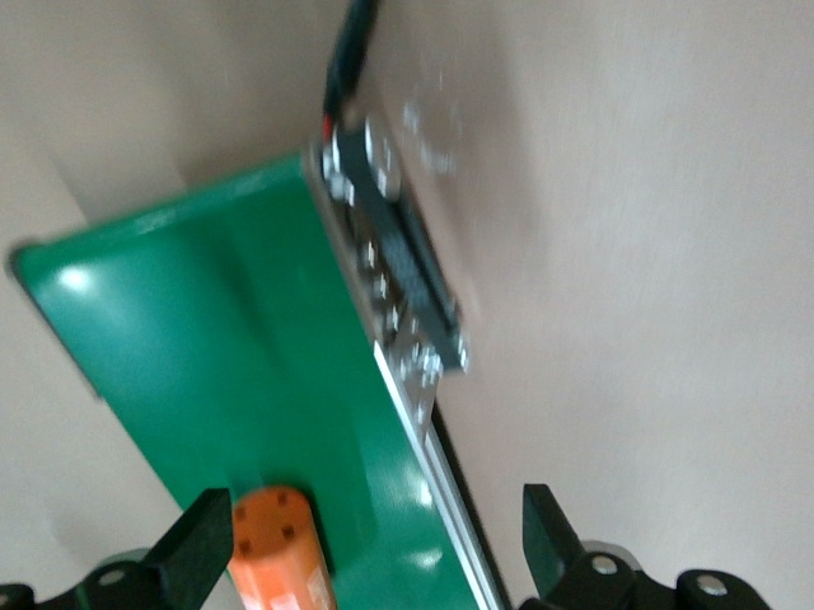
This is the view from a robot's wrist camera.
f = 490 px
Work out how far left or right the orange cylinder is from the claw. No need to be exact. Left by 0.05 metres
How far forward along the approach axis does the orange cylinder sit relative to the gripper's fingertips? No need to be exact. 0.05 metres
In the picture from the camera on the wrist, what's the up/down difference between the orange cylinder and the gripper's direction line? No need to be exact. Down by 0.06 metres
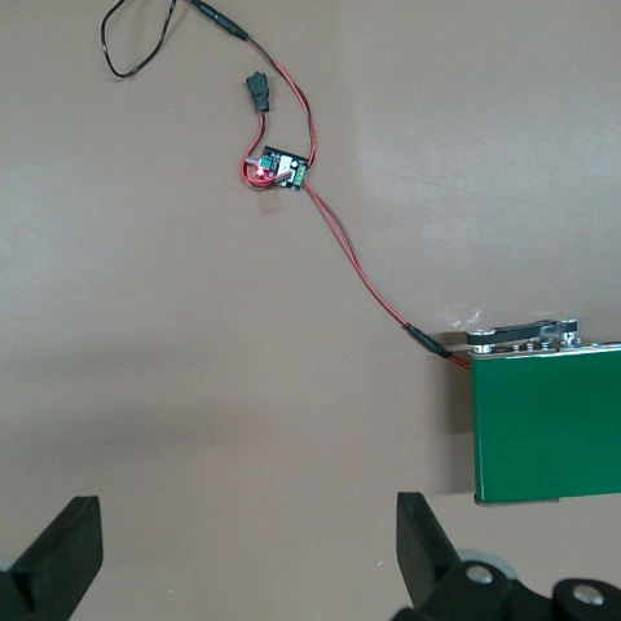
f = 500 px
How far forward along the approach axis does the small circuit board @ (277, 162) sit relative to the gripper's fingertips? No need to be exact. 0.38 metres
In the picture from the camera on the wrist, what's the up/down difference between the small circuit board and the gripper's direction line? No need to be exact. Up by 0.19 metres
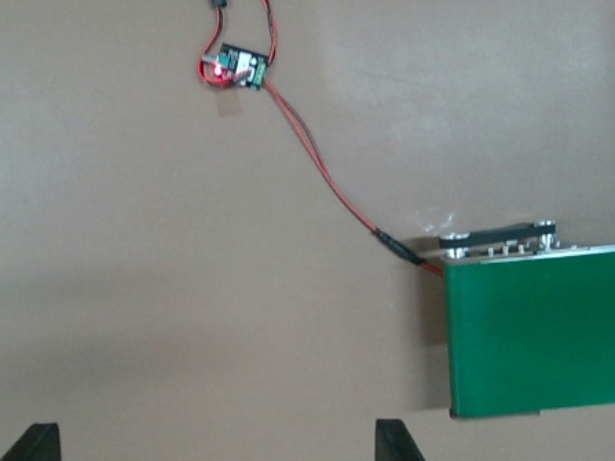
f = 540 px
How far forward along the approach axis does the small circuit board @ (240, 63) sit relative to the gripper's fingertips? No need to be exact. 0.38 metres
In the picture from the camera on the wrist, what's the up/down difference between the small circuit board @ (240, 63) and the gripper's direction line? No need to be exact. Up by 0.20 metres
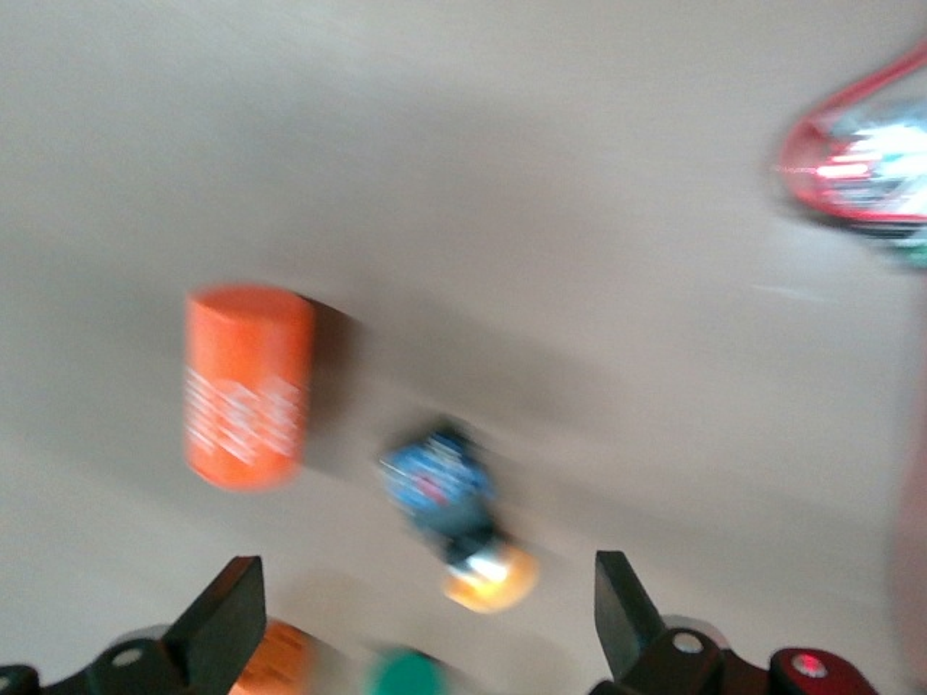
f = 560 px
How far forward along the approach axis does the green button sit relative to the gripper's fingertips? No need to be exact. 0.12 metres
In the picture from the camera on the wrist, what's the up/down difference between the green button and the gripper's direction line? No need to be exact. Down by 0.12 metres
